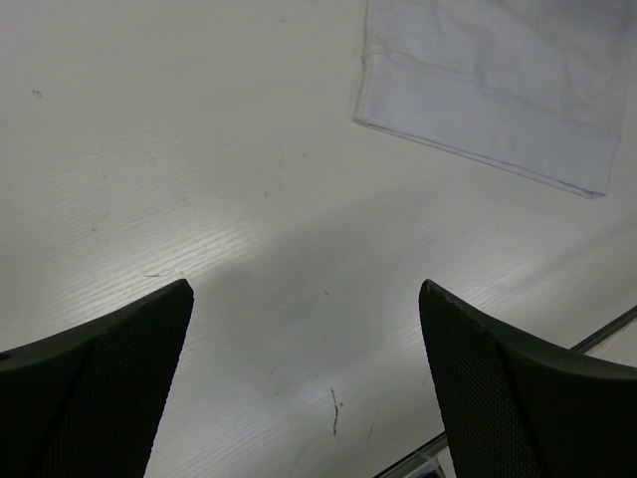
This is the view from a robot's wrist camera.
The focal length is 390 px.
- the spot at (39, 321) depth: 0.296 m
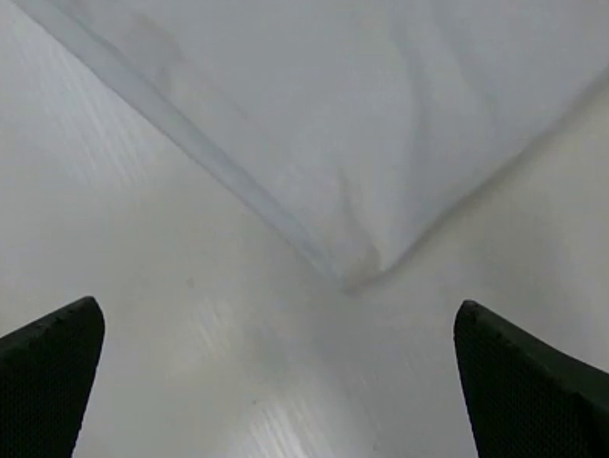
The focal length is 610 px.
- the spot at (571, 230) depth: 0.293 m
